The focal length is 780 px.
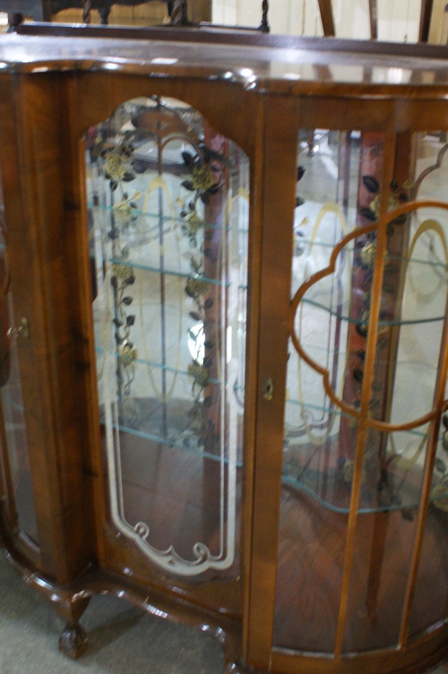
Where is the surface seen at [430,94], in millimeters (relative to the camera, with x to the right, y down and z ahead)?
(238, -280, 910)

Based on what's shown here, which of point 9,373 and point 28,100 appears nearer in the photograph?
point 28,100

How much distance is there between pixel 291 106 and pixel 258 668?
887 mm

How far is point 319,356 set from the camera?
1.12 m

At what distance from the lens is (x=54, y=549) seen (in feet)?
4.61

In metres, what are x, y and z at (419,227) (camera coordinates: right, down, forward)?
(0.26, -0.14, 1.03)

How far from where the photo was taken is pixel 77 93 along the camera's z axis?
3.66ft

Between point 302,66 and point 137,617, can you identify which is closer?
point 302,66

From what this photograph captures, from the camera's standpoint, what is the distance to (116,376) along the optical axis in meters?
1.32

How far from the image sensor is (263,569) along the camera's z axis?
1214 millimetres

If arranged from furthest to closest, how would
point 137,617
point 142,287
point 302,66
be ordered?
point 137,617 → point 142,287 → point 302,66

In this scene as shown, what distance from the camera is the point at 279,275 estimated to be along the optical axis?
1.03m

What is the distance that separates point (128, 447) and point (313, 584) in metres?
0.39

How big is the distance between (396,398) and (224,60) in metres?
0.55

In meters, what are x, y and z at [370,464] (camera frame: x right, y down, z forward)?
(0.22, 0.19, 1.16)

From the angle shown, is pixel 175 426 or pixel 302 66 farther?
pixel 175 426

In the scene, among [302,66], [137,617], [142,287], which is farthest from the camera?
[137,617]

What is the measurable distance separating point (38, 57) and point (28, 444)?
647mm

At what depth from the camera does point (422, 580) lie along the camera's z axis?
1.29 meters

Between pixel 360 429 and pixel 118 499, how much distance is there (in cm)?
51

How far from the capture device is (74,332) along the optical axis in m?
1.29

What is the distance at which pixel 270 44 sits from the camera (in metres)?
1.32

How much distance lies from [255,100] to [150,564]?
0.83 m
